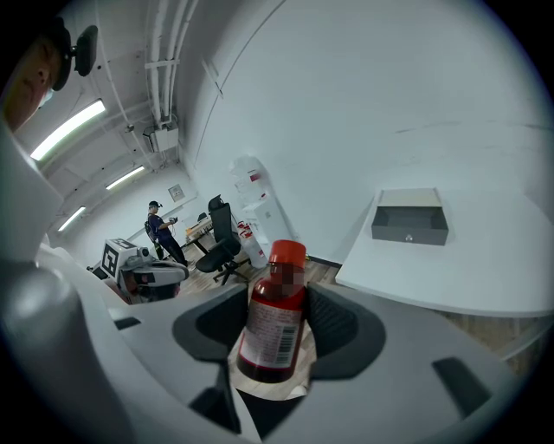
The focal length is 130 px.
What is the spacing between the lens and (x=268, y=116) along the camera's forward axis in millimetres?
819

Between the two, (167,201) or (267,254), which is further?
(167,201)

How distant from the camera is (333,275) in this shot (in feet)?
3.66

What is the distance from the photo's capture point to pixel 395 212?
0.38m

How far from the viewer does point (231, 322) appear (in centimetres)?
7.0

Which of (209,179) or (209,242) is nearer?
(209,179)

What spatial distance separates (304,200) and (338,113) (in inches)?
25.87

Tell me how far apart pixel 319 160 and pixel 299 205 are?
0.43 m

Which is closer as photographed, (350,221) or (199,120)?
(350,221)

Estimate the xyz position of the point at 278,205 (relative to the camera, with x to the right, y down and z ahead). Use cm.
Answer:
(1.2, -16.0, 130.0)

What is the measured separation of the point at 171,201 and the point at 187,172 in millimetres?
1080

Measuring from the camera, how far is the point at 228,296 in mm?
70

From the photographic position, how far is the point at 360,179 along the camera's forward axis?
650 millimetres

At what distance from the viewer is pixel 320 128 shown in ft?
2.12

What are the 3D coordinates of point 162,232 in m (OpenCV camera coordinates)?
(-2.145, 0.222, 1.967)

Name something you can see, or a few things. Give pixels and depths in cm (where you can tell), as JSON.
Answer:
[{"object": "upright small bottle", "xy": [275, 303], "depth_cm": 8.1}, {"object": "grey box", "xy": [409, 217]}]

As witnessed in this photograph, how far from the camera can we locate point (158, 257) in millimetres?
1814

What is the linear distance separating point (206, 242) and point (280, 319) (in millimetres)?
4129
